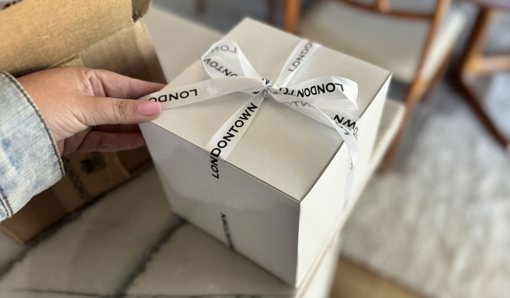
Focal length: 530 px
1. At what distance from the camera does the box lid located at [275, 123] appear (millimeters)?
338 millimeters.
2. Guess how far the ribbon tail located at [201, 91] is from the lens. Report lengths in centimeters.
I'd estimate 34.4 centimeters.
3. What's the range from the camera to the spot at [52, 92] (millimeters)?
Its depth is about 334 millimeters.
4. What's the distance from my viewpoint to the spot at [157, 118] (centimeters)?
About 33.9 centimeters from the camera.
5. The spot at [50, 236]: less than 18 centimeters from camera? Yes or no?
no
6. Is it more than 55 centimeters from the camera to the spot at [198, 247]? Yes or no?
no
